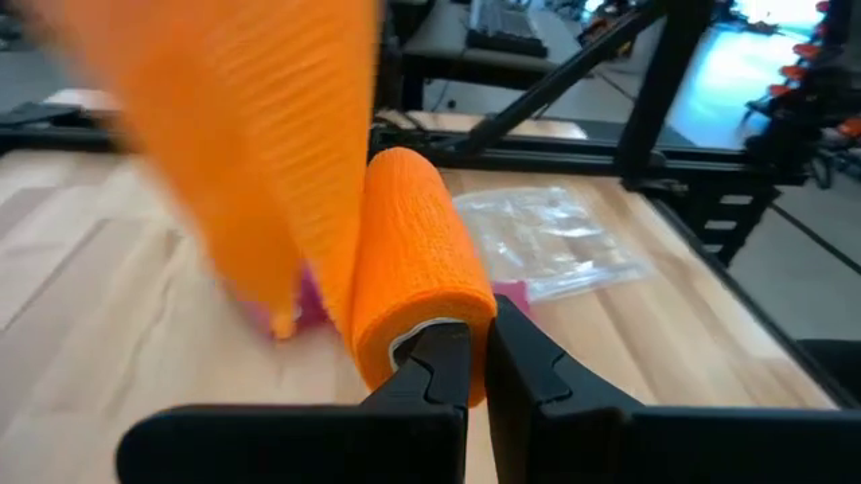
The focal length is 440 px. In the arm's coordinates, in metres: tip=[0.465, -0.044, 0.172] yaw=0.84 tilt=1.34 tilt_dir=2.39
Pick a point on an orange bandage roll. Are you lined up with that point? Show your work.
Orange bandage roll: at (423, 284)
Going straight down, the gripper lands at: (474, 322)
Gap right in the picture ≈ -0.015 m
Gap up in the picture ≈ -0.008 m (as if seen from straight overhead; perspective puts the point's pixel above the landing spot)
Picture right, in the arm's axes = (cos(yaw), sin(yaw)) = (cos(0.84), sin(0.84)) = (0.667, 0.745)
Picture up, in the arm's axes = (-sin(yaw), cos(yaw)) = (-0.745, 0.667)
Move = gap right · picture right + gap up · picture up = -0.015 · (0.667, 0.745) + (-0.008) · (-0.745, 0.667) = (-0.004, -0.017) m
Goal = tip + move = (0.465, -0.044) + (-0.004, -0.017) = (0.461, -0.061) m
Length of the move = √((-0.004)² + (-0.017)²) = 0.017 m
Lined up (within 0.02 m)? 0.017 < 0.02, so yes
